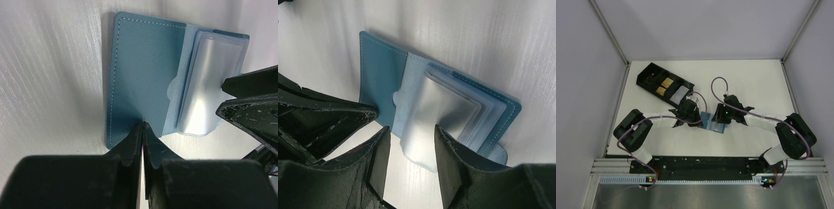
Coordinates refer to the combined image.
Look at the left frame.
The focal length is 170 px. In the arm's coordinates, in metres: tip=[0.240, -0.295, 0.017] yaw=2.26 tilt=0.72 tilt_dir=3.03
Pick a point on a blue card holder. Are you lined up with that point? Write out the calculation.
Blue card holder: at (143, 78)
Going straight down, the gripper lands at: (140, 125)
Error right in the image ≈ 0.001 m
Error up in the image ≈ 0.043 m
Image right, in the arm's axes = (cos(yaw), sin(yaw)) = (cos(2.26), sin(2.26)) = (-0.636, 0.772)
Image up, in the arm's axes = (-sin(yaw), cos(yaw)) = (-0.772, -0.636)
Move = error right × image right + error up × image up = 0.001 × (-0.636, 0.772) + 0.043 × (-0.772, -0.636) = (-0.034, -0.027) m
Target = tip + move = (0.240, -0.295) + (-0.034, -0.027) = (0.206, -0.322) m
Distance to move = √((-0.034)² + (-0.027)²) = 0.043 m
Lined up (within 0.02 m)? 0.043 ≥ 0.02, so no
